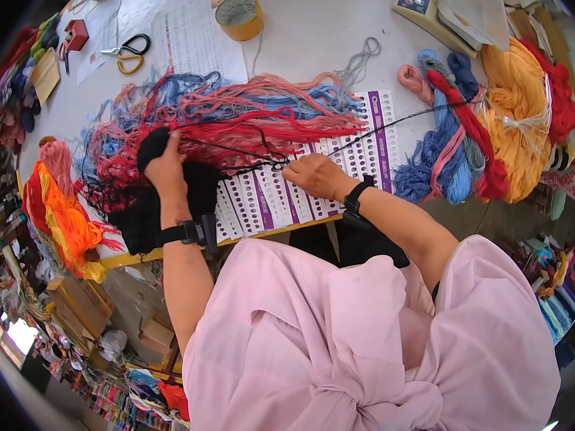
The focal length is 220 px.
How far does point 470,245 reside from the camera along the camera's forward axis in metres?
0.170

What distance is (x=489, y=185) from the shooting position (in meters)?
0.434

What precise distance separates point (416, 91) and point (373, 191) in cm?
26.0

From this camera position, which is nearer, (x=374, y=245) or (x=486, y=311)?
(x=486, y=311)

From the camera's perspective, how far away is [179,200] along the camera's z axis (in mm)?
318

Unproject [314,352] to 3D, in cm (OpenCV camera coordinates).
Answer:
(2.3, 12.9, 17.9)

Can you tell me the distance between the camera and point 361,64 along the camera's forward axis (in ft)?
1.200

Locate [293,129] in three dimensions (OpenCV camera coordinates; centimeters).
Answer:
(0.9, -17.1, 41.6)

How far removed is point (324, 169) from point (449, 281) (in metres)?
0.308

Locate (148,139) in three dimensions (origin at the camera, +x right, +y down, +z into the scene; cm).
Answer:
(-23.5, -12.7, 30.3)

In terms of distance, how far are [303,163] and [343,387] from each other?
1.265ft

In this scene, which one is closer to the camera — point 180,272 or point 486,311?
point 486,311

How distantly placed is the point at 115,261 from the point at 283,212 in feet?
2.141

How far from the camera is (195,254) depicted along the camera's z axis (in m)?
0.319

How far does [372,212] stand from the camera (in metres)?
0.359

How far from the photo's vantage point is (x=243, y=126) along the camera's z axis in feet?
1.327

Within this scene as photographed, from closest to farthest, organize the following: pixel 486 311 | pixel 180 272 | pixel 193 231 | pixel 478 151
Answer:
1. pixel 486 311
2. pixel 180 272
3. pixel 193 231
4. pixel 478 151

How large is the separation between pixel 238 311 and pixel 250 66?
452 millimetres

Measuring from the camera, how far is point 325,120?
1.342ft

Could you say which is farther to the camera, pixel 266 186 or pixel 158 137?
pixel 266 186

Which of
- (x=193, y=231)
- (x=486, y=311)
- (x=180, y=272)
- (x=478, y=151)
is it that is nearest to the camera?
(x=486, y=311)

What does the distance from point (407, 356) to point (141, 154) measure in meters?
0.446

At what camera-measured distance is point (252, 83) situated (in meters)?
0.388
